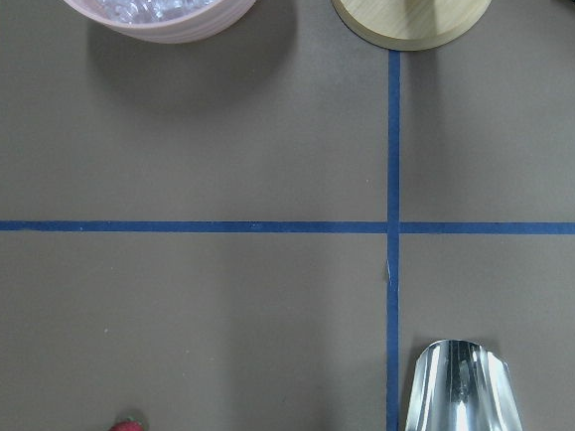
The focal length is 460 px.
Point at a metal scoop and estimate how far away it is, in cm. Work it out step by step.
Position in the image: (463, 418)
Edge pixels: (409, 402), (513, 402)
Apparent size = 513 - 409 = 104 px
Physical size ≈ 8.1 cm
Depth = focal length · physical size / apparent size = 460 · 8.1 / 104 = 35.8 cm
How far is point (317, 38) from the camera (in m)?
0.417
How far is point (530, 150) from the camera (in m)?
0.390
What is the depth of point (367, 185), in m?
0.403
